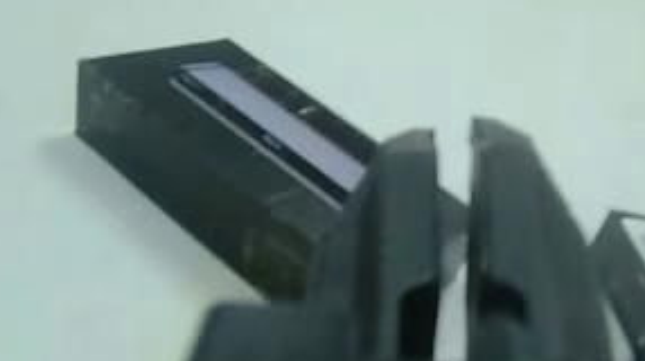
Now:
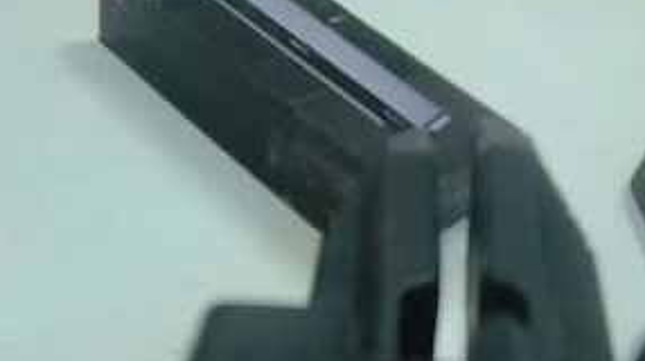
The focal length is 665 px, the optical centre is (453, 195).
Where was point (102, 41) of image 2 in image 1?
[80, 135]
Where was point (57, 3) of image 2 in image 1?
[33, 95]
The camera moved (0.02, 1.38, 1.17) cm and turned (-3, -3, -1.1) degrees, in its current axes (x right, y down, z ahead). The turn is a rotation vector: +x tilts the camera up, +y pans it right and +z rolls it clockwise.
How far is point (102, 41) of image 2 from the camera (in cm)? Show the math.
Match in image 1: (80, 135)
Lens distortion: small
Without the rotation = (80, 135) rotated by (3, 3, 1.1) degrees = (124, 95)
Shift in y = 95 - 41 = 54 px
Pixels from centre = 95 - 195 = -100 px
Depth = (focal length * move down - pixels from centre * move ahead) / shift = (665 * 1.38 - (-100) * 1.17) / 54 = (917.7 - (-117)) / 54 = 1034.7 / 54 = 19.2 cm
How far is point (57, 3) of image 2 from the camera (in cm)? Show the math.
Match in image 1: (33, 95)
Lens distortion: small
Without the rotation = (33, 95) rotated by (3, 3, 1.1) degrees = (79, 55)
Shift in y = 55 - 3 = 52 px
Pixels from centre = 55 - 195 = -140 px
Depth = (focal length * move down - pixels from centre * move ahead) / shift = (665 * 1.38 - (-140) * 1.17) / 52 = (917.7 - (-163.8)) / 52 = 1081.5 / 52 = 20.8 cm
